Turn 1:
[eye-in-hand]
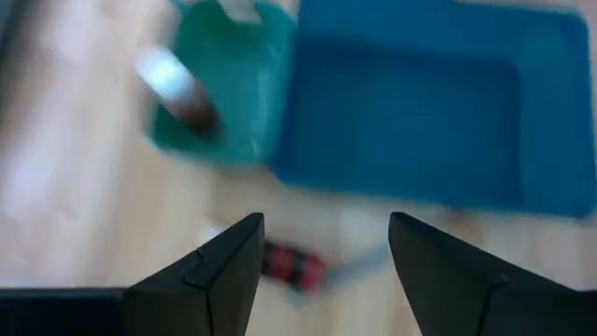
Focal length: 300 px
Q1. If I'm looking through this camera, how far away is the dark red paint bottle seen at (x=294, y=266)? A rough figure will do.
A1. 25 centimeters

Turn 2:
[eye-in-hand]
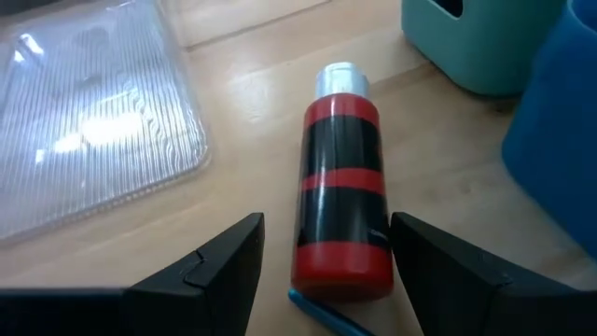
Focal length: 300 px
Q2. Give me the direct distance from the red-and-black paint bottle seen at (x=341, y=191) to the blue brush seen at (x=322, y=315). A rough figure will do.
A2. 5 centimeters

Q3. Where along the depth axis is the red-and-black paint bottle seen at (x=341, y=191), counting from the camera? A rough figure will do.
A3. 10 centimeters

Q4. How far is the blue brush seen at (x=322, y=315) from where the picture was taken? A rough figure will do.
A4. 11 centimeters

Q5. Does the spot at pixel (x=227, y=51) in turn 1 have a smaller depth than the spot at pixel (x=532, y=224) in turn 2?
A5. no

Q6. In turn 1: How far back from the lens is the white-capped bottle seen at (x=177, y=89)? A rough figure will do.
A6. 21 centimeters

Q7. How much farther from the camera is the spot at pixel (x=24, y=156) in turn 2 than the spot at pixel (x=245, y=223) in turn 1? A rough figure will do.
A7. 7 centimeters

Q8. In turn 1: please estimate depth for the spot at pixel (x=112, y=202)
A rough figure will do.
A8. 28 centimeters

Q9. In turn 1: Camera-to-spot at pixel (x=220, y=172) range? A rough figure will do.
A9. 29 centimeters

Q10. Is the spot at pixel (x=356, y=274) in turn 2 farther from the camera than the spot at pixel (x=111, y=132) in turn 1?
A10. no

